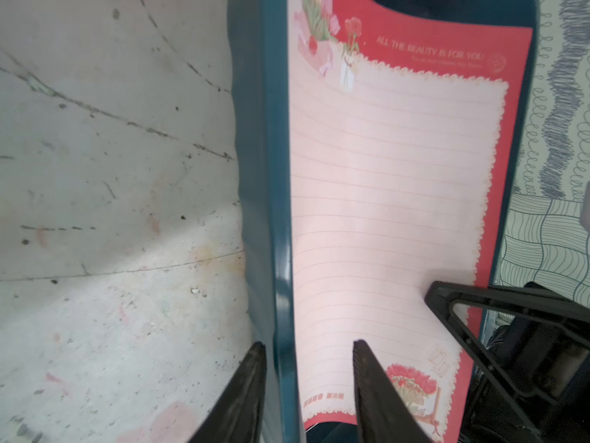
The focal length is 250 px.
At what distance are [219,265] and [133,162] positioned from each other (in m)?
0.065

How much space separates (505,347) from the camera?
5.68 inches

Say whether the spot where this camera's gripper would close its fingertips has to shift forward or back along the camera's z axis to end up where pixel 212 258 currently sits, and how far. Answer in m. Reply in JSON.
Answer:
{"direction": "forward", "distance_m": 0.048}

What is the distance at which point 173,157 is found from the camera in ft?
0.402

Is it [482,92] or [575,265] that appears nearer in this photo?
[482,92]

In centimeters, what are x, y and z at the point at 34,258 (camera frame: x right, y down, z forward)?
(-10.1, 1.3, 10.4)

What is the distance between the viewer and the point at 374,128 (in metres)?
0.138

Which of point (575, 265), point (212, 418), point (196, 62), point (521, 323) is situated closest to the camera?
point (212, 418)

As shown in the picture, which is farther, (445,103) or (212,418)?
(445,103)

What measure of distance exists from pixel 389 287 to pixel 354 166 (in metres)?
0.079

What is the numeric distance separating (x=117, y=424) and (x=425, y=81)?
236 mm

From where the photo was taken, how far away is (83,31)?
9.7 cm

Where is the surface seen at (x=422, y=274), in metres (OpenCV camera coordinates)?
(0.083, 0.032, 0.158)

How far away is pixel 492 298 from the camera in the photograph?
13.9cm

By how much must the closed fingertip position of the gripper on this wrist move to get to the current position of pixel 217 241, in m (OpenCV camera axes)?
(-0.049, -0.038, 0.047)

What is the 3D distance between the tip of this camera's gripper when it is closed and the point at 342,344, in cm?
8.6

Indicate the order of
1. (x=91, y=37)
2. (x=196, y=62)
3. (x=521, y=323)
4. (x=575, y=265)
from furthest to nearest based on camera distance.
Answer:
(x=575, y=265), (x=521, y=323), (x=196, y=62), (x=91, y=37)

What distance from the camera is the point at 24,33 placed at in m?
0.089

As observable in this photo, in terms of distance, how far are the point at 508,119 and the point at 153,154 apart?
18.9 centimetres

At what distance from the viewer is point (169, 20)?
11.0 centimetres

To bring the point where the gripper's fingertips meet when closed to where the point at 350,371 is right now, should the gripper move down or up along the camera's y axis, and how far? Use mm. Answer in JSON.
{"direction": "down", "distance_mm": 52}

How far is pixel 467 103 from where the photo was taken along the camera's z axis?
0.443 ft

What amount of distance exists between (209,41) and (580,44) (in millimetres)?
435

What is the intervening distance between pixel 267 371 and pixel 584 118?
47.8cm

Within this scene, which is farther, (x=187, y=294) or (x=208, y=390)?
(x=208, y=390)

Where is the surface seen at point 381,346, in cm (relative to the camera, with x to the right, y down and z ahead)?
(6.0, 8.1, 17.0)

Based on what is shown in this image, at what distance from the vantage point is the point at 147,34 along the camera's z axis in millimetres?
107
